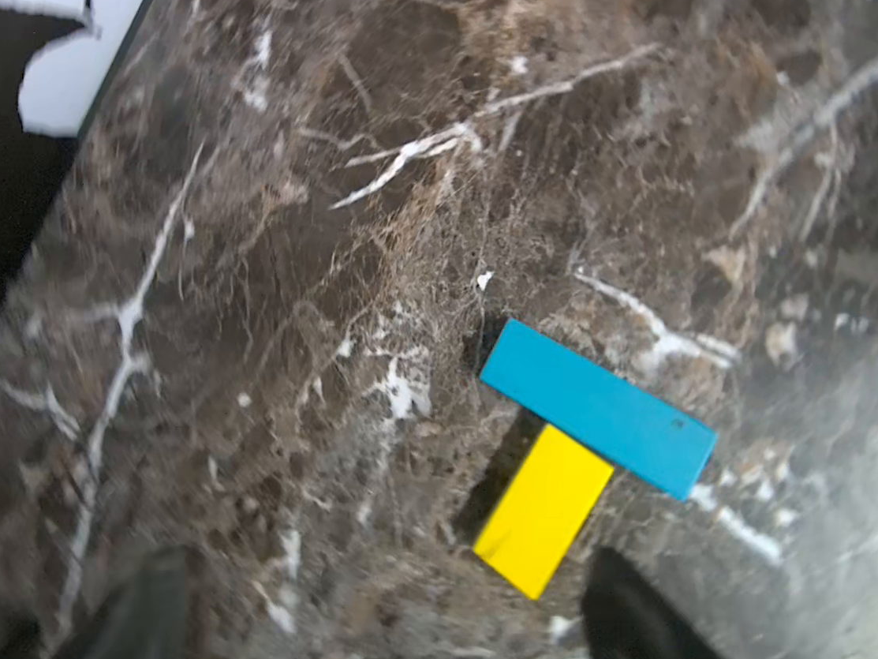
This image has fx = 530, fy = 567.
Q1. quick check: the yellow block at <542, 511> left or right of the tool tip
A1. right

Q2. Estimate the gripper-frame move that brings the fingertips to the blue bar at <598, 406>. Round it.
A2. 9 centimeters right, 6 centimeters down, 11 centimeters forward

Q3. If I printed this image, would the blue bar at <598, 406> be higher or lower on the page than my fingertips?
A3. higher

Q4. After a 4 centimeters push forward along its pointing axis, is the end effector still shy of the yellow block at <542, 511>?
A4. yep

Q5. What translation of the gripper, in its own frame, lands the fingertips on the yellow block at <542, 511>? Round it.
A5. 7 centimeters right, 9 centimeters down, 9 centimeters forward

